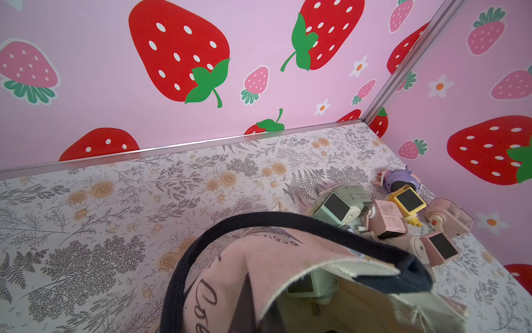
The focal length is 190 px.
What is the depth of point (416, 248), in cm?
36.5
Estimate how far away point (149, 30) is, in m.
0.301
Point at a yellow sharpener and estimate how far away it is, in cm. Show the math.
Location: (405, 198)
Endpoints: (401, 213), (419, 197)
Size in pixels = √((419 − 401)² + (213 − 197)²) = 24 px
Physical size ≈ 5.5 cm
Depth = focal length × physical size ÷ size in pixels = 190 × 5.5 ÷ 24 = 43.5 cm
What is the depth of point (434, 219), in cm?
48.6
